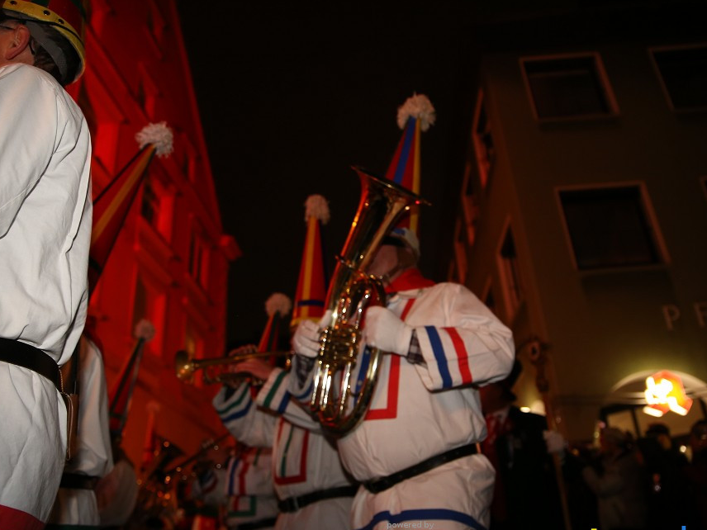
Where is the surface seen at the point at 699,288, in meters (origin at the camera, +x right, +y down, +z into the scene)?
(6.11, 0.42, 10.50)

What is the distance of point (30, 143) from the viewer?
1420 mm

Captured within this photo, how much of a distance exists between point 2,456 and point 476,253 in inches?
644

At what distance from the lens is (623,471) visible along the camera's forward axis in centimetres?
614

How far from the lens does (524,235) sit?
11173 millimetres

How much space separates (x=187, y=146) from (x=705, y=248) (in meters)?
13.8

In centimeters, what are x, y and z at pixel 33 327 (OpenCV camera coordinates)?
(-76, 15, 134)

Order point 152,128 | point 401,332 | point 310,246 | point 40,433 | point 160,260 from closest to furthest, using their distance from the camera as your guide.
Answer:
point 40,433 → point 401,332 → point 152,128 → point 310,246 → point 160,260

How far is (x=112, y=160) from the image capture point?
11.3 metres

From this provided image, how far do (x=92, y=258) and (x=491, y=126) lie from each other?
38.5 ft

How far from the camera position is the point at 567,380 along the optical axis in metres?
9.76

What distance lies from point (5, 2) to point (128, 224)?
11.4 m

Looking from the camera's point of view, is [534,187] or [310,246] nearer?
[310,246]

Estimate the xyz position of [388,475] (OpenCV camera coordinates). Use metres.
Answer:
(0.15, 0.93, 2.56)

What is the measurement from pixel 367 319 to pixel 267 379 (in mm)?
1671

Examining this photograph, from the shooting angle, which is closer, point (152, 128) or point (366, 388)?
point (366, 388)

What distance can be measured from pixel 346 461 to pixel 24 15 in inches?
88.1

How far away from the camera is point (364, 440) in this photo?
8.73ft

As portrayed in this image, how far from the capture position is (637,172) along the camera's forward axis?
11.7 meters

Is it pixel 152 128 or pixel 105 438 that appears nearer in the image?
pixel 105 438

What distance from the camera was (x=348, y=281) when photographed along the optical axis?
10.6ft

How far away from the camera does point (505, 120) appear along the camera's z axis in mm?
12601

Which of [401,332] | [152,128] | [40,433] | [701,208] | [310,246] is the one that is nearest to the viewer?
[40,433]
